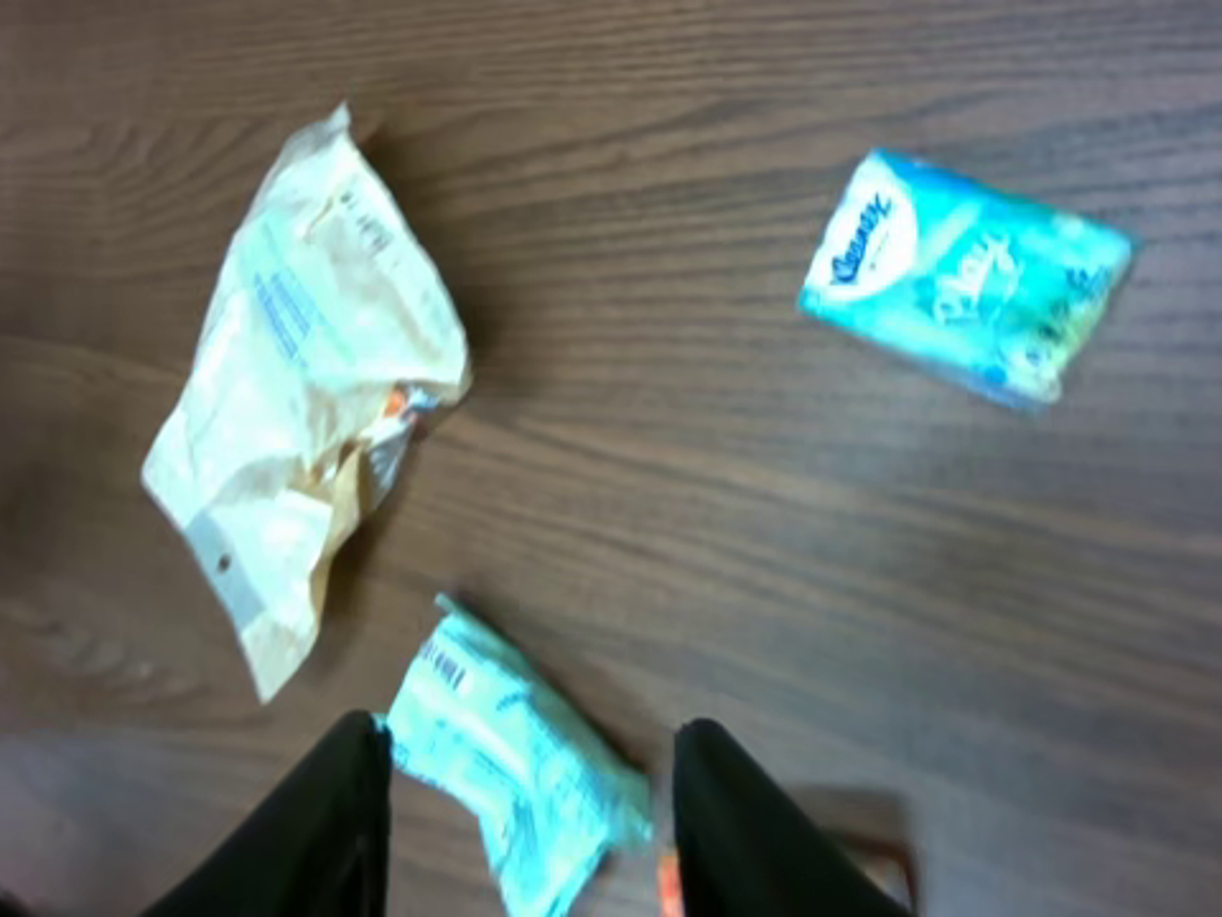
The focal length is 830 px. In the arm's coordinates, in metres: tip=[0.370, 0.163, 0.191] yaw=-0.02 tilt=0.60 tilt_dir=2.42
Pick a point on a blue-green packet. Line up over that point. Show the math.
Blue-green packet: pixel (963, 276)
Going straight down, the gripper lands at: (835, 532)
Offset right in the image ≈ 0.037 m
Offset up in the image ≈ 0.076 m
Image right, in the arm's axes = (cos(yaw), sin(yaw)) = (cos(-0.02), sin(-0.02)) = (1.000, -0.020)
Image up, in the arm's axes = (-sin(yaw), cos(yaw)) = (0.020, 1.000)
Move = offset right × image right + offset up × image up = 0.037 × (1.000, -0.020) + 0.076 × (0.020, 1.000) = (0.039, 0.075) m
Goal = tip + move = (0.370, 0.163) + (0.039, 0.075) = (0.409, 0.238) m
Distance to move = √(0.039² + 0.075²) = 0.085 m
Lined up already (within 0.02 m)? 0.085 ≥ 0.02, so no
